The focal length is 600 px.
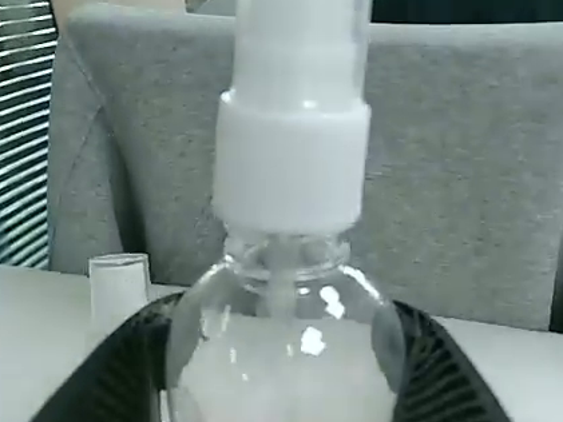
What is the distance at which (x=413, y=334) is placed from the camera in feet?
0.37

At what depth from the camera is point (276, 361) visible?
10.2cm

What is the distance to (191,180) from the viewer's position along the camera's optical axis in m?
0.40

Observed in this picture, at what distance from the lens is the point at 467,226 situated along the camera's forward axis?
347 mm

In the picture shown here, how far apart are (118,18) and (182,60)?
0.172 ft

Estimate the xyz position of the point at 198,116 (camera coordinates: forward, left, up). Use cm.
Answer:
(38.0, 5.2, 5.8)

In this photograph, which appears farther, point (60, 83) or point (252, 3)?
point (60, 83)

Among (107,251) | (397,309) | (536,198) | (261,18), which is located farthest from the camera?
(107,251)

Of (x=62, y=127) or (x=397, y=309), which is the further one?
(x=62, y=127)

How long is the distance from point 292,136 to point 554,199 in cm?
28.6

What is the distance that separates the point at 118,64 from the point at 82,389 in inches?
12.72

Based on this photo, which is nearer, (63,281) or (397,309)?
(397,309)

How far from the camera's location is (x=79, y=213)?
44.1cm

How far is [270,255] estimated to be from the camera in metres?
0.10

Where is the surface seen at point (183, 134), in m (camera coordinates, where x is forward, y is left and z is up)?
(0.387, 0.062, 0.049)

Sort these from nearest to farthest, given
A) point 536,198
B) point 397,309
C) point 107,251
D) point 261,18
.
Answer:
point 261,18 < point 397,309 < point 536,198 < point 107,251

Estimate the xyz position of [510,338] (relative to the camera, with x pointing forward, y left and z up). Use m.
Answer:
(0.402, -0.155, -0.086)

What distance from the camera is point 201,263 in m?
0.42

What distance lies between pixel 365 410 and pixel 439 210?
259 mm

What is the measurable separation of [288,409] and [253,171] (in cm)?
4.2

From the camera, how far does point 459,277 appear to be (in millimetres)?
360

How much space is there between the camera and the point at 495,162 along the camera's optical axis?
0.33 meters

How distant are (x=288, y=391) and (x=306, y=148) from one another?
1.68 inches
